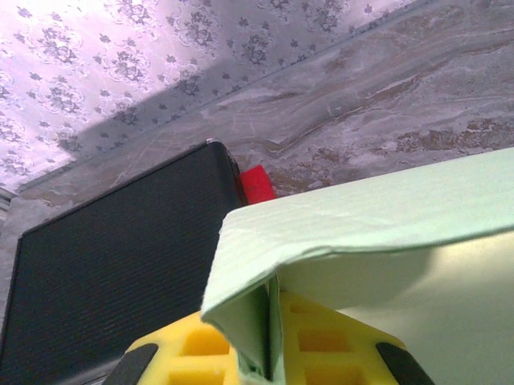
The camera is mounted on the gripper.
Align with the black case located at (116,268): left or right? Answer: Left.
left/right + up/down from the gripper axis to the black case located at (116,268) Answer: Left by 151 mm and down by 137 mm.
